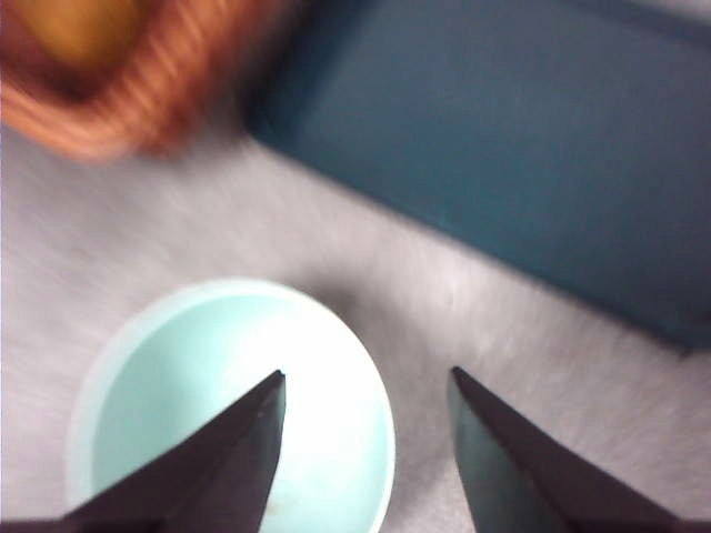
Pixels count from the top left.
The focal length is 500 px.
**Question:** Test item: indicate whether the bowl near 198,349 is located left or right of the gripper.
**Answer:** left

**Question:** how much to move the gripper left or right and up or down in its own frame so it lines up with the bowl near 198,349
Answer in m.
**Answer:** left by 0.076, down by 0.045

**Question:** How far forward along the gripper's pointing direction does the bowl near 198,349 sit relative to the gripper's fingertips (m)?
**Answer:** 0.093

